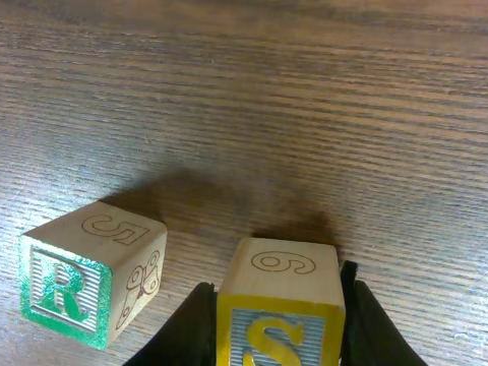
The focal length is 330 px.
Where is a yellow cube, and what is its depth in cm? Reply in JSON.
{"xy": [280, 325], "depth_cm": 7.6}
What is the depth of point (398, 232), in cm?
9.8
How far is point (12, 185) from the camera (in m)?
0.126
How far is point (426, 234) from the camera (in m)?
0.096
